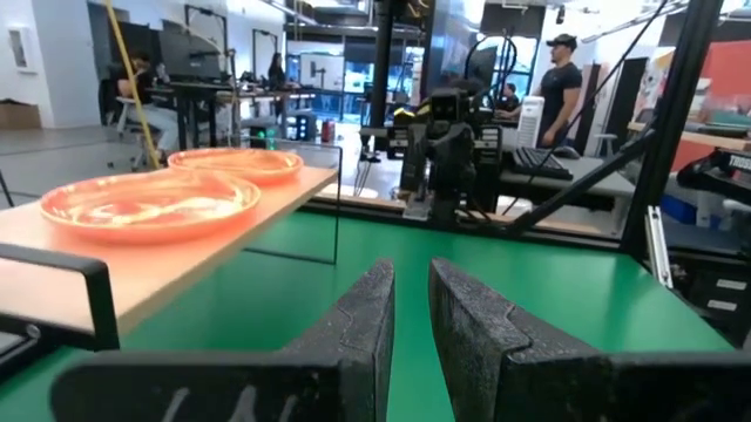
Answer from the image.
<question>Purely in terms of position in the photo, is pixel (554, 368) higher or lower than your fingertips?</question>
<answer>Lower.</answer>
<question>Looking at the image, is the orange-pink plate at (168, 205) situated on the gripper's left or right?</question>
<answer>Left.</answer>
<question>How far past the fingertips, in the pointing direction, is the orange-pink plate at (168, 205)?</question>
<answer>230 millimeters.</answer>
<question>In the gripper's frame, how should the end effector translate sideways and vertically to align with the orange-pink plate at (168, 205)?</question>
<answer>203 millimeters left / 55 millimeters down.</answer>
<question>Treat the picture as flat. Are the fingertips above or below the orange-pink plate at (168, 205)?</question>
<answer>Below.</answer>
